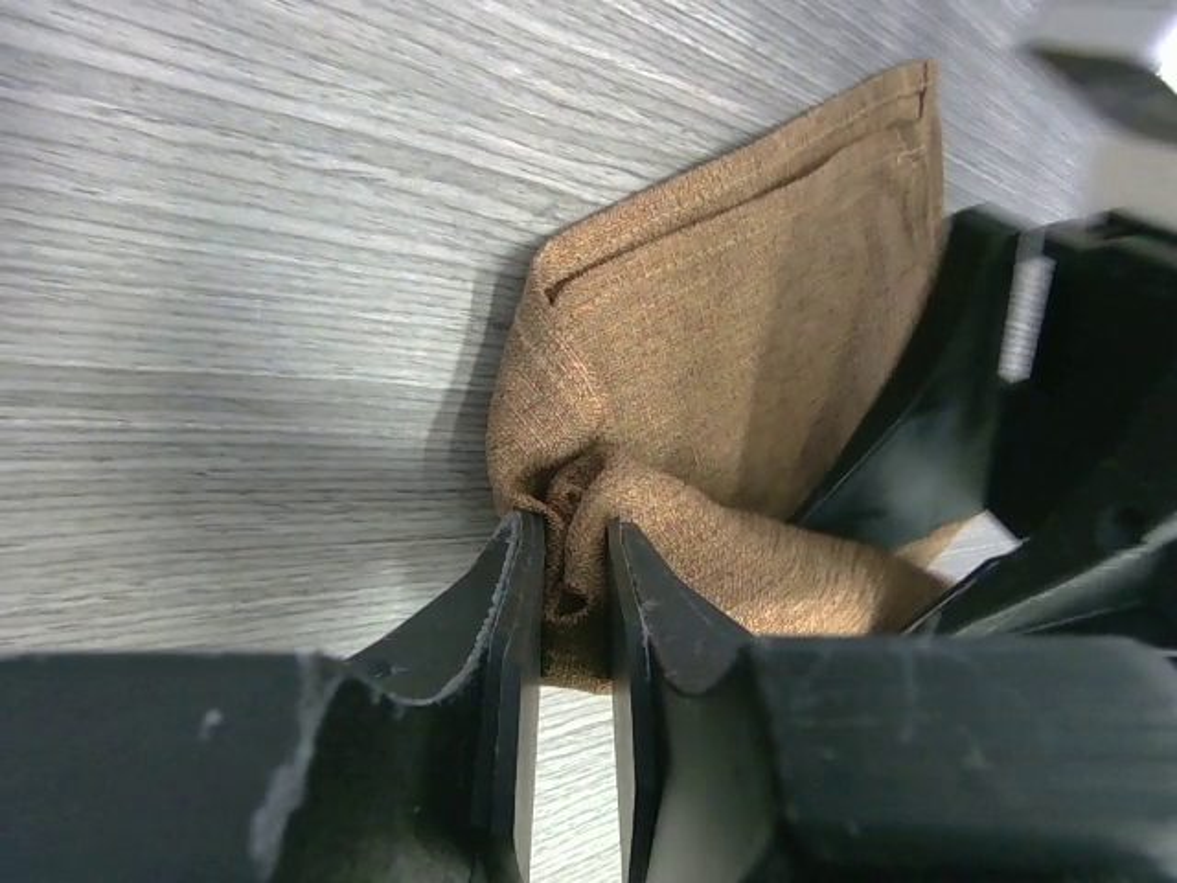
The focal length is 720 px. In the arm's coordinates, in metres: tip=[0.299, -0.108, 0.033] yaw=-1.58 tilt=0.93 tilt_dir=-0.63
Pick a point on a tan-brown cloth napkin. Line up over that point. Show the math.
Tan-brown cloth napkin: at (708, 335)
Going straight down, the gripper lands at: (574, 533)
Gap right in the image ≈ 0.061 m
Gap up in the image ≈ 0.040 m
Image right, in the arm's axes = (cos(yaw), sin(yaw)) = (cos(-1.58), sin(-1.58)) = (-0.009, -1.000)
Image up, in the arm's axes = (-sin(yaw), cos(yaw)) = (1.000, -0.009)
Move = gap right · image right + gap up · image up = 0.061 · (-0.009, -1.000) + 0.040 · (1.000, -0.009) = (0.039, -0.061) m
Goal = tip + move = (0.299, -0.108) + (0.039, -0.061) = (0.338, -0.169) m
Length of the move = √(0.039² + (-0.061)²) = 0.072 m
Lined up to begin with (within 0.02 m)? 0.072 ≥ 0.02, so no
